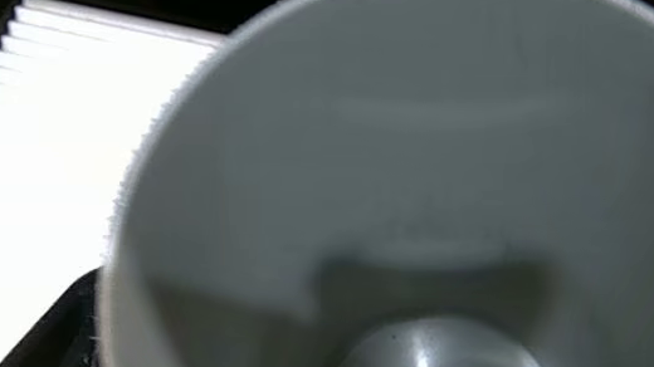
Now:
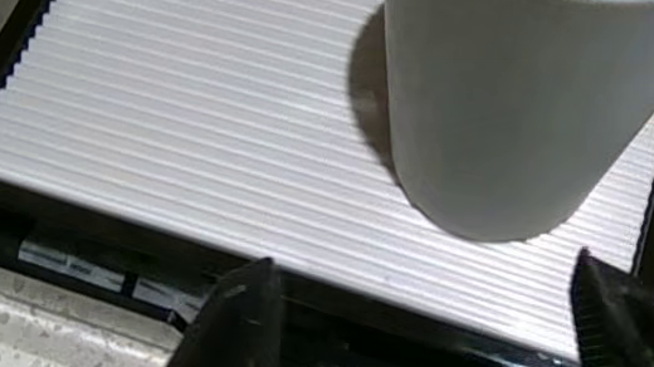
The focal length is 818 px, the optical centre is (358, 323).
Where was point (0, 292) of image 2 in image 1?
out of view
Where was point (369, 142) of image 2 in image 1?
out of view
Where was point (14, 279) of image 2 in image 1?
out of view
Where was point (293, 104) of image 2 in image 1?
out of view
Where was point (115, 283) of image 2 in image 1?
out of view
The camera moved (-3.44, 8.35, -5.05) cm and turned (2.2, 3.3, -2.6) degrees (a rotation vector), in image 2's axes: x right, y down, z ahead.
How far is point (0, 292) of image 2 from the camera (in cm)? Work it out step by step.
In image 1: out of view, so can't triangulate
Estimated depth ≈ 30.0 cm
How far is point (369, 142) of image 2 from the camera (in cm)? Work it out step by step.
In image 1: out of view, so can't triangulate
Estimated depth ≈ 24.0 cm
